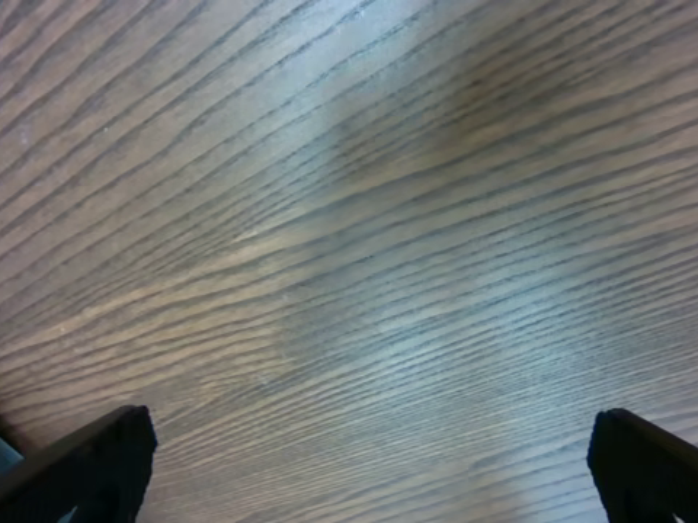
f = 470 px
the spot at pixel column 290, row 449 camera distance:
27 cm
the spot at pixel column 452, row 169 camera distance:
18 cm
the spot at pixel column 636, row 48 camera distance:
15 cm
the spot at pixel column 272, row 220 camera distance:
20 cm
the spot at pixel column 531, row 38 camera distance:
16 cm
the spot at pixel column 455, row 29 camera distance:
16 cm
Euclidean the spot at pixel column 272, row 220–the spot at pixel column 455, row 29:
10 cm
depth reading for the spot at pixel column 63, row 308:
24 cm
